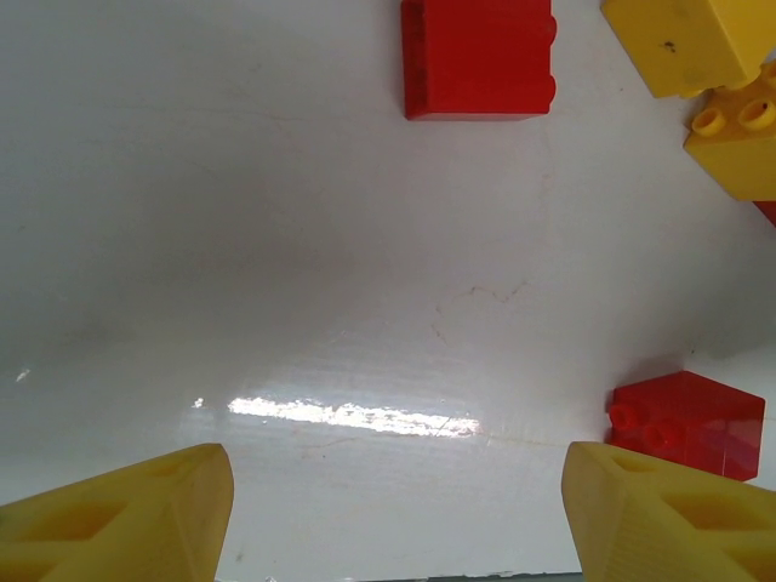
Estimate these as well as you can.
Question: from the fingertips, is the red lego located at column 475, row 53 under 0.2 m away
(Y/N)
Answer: Y

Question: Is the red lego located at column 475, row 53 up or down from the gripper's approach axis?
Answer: Up.

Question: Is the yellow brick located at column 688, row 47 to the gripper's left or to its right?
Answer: Right!

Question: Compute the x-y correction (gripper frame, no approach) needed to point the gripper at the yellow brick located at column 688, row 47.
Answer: 3.5 in right, 3.0 in up.

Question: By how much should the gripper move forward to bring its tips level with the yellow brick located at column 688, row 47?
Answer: Approx. 3.6 in.

